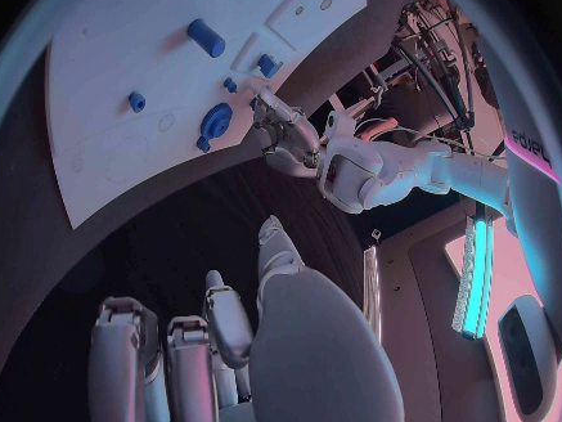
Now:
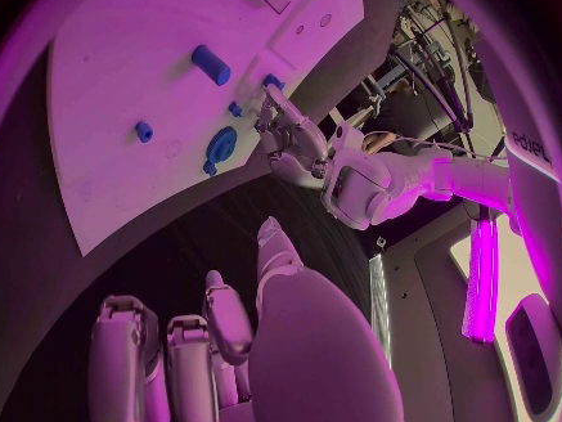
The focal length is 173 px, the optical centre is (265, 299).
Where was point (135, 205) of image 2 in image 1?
[127, 177]
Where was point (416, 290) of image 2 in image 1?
[408, 283]
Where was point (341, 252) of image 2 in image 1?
[335, 241]
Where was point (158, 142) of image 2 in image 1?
[151, 113]
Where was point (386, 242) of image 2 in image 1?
[381, 234]
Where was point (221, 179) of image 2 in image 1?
[215, 157]
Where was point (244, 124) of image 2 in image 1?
[240, 101]
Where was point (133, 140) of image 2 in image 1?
[125, 110]
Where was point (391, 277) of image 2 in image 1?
[385, 269]
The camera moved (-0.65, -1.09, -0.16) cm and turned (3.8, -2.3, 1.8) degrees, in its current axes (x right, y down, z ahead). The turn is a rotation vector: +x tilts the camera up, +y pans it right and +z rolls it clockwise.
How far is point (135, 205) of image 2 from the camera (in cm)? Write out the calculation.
In image 1: (127, 177)
Lens distortion: too large to triangulate
Depth ≈ 18.9 cm
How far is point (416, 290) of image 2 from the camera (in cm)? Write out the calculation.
In image 1: (408, 283)
Lens distortion: too large to triangulate
Depth ≈ 146.1 cm
